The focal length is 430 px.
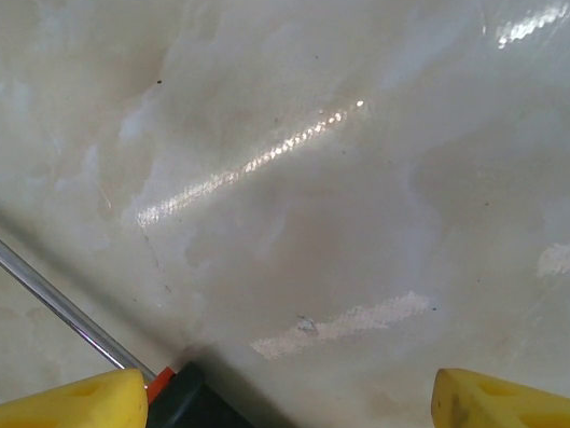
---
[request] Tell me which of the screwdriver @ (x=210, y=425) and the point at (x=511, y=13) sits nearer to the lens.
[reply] point at (x=511, y=13)
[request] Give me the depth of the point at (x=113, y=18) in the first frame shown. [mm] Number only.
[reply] 103
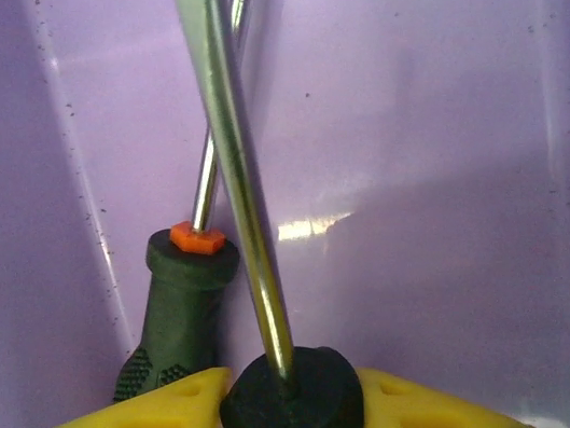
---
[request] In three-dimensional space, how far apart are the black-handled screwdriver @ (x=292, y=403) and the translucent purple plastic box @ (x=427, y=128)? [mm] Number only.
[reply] 66
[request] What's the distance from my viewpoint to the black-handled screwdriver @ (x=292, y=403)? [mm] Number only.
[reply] 73
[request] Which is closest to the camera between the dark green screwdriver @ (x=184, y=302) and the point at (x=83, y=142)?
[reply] dark green screwdriver @ (x=184, y=302)
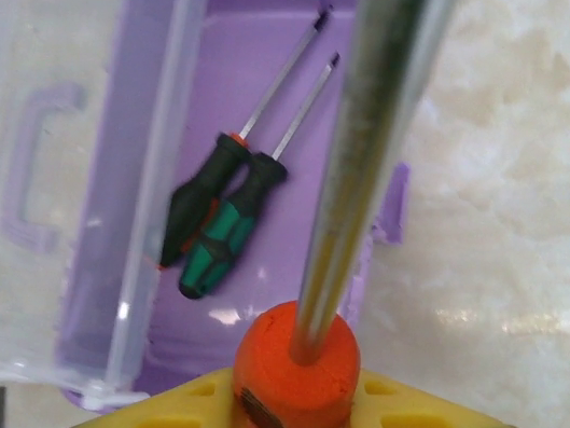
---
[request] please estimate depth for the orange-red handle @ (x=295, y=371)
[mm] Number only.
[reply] 71
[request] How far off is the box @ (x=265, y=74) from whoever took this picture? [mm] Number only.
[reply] 291
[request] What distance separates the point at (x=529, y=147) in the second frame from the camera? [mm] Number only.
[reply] 89
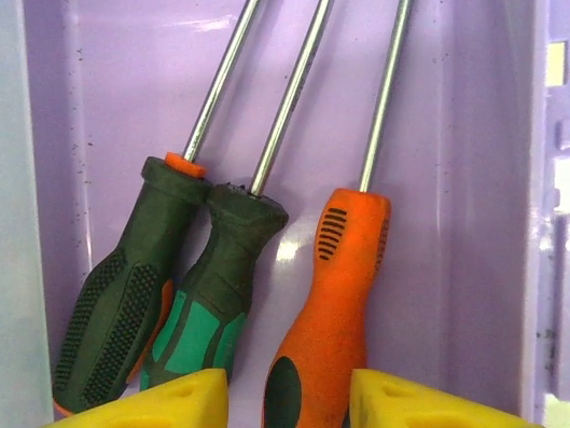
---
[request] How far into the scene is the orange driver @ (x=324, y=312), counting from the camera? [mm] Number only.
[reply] 124
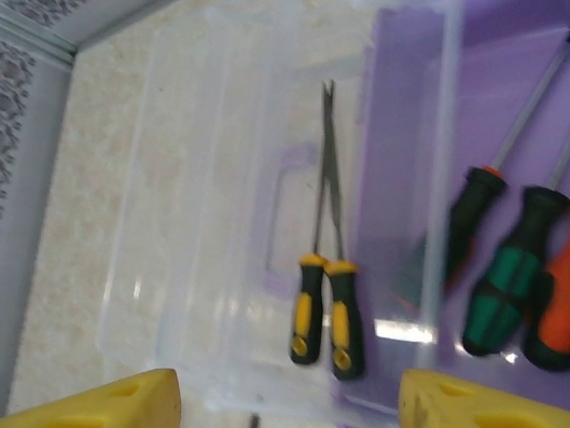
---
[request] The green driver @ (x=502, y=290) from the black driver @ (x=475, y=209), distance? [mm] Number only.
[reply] 51
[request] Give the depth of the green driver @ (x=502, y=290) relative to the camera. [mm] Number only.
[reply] 225
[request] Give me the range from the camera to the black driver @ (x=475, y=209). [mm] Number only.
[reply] 252
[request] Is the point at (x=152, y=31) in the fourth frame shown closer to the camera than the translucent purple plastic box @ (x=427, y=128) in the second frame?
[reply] no
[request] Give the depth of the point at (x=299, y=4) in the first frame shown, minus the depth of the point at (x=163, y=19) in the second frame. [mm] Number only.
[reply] -28
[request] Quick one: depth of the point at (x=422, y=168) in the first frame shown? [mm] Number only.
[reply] 94
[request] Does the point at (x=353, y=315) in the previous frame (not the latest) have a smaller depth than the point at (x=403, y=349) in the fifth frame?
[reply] yes
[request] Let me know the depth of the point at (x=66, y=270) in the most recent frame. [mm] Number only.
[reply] 590
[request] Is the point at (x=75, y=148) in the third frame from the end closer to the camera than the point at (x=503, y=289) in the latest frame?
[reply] no
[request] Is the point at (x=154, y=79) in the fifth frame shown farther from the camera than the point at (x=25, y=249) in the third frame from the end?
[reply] yes
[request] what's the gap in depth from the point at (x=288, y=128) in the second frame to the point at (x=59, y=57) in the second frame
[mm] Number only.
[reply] 27
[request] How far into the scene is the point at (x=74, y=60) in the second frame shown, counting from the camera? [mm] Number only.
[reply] 135
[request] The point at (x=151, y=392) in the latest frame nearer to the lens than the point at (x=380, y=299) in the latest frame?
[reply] yes
